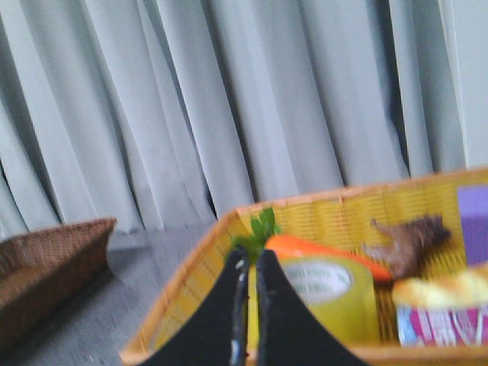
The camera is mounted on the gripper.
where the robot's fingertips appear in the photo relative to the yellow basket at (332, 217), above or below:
below
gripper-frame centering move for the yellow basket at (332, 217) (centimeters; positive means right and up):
[11, -14]
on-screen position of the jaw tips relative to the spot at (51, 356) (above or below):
above
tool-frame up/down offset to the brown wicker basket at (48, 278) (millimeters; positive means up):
-213
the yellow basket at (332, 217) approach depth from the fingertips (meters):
0.32
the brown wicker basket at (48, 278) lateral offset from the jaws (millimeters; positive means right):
-242
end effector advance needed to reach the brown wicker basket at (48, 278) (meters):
0.30
